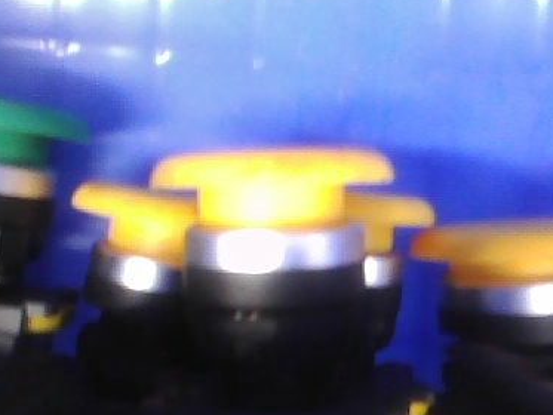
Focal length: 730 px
I need to know which of pixel (325,294) and pixel (187,21) is farther from the camera.
Pixel (187,21)
delta depth pixel (429,138) vs pixel (97,300)?
About 1.2 inches
What's the range from the camera to pixel (181,88)?
About 6.6 inches
